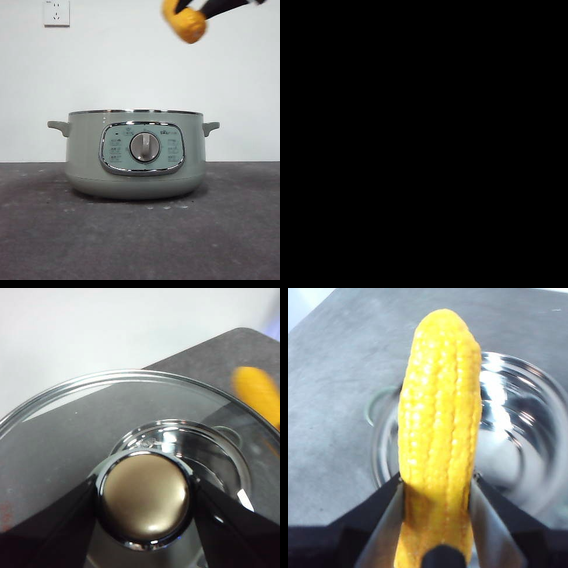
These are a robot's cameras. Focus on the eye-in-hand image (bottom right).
Operator: Tell me which of the surface at (329, 327) and the yellow corn at (438, 434) is more distant from the lens.
Robot: surface at (329, 327)
Operator: Does the surface at (357, 457) appear closer to the camera than the surface at (456, 356) in this picture?
Robot: nope
Operator: The surface at (387, 498) is less than 20 cm from camera, true?
Robot: yep
Operator: How far is the yellow corn at (438, 434) to the surface at (478, 420)? Measure in centimetres. Just the number.
Robot: 1.9
